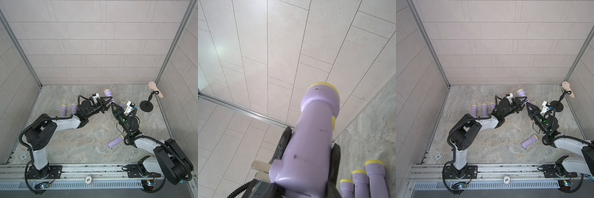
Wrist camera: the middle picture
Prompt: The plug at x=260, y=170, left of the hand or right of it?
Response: left

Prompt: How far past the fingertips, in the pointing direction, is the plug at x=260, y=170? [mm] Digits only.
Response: 12

